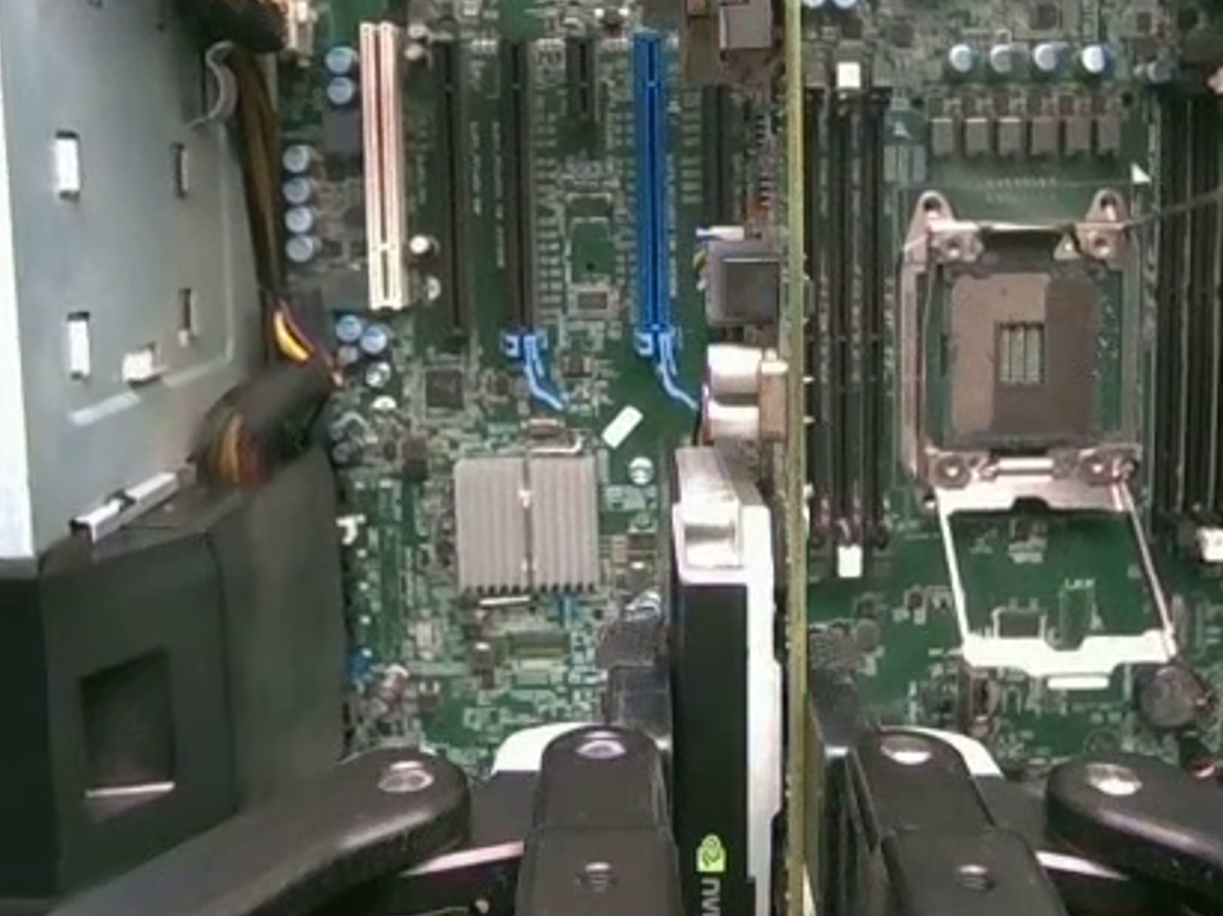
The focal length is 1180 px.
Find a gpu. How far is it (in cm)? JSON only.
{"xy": [727, 590], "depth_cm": 12.6}
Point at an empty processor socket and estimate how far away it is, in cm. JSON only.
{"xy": [1022, 355], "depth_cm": 37.2}
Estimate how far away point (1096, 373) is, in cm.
37.3
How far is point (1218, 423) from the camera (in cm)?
37.5
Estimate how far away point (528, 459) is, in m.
0.369
